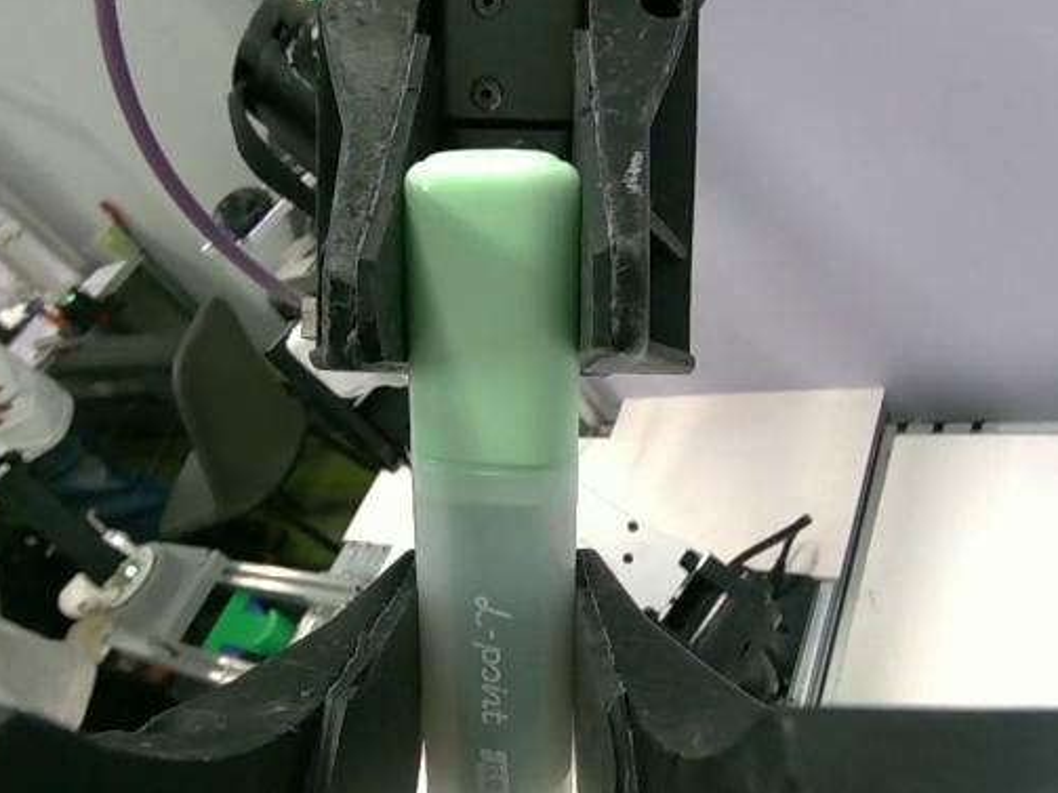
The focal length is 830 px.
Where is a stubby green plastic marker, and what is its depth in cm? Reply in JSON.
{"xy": [495, 215], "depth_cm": 9.8}
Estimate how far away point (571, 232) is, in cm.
10.0
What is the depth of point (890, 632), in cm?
59.6
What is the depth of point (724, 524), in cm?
72.2
